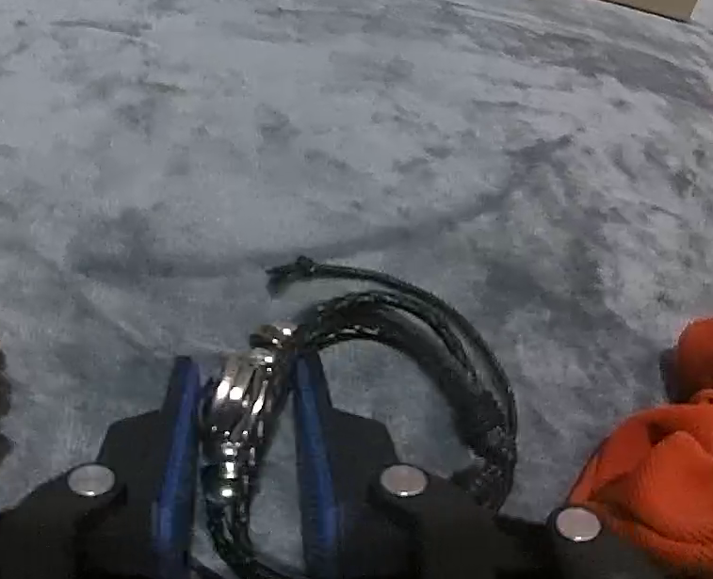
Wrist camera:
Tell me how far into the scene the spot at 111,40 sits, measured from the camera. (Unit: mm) 178 mm or so.
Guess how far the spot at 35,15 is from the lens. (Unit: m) Depth: 0.180 m.
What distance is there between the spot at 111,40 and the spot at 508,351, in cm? I'd say 16.5 cm.
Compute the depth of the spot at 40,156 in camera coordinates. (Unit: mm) 144 mm, roughly.
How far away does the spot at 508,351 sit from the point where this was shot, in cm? The camera is 14.2 cm from the spot at 508,351.
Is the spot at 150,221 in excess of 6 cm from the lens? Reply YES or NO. YES.
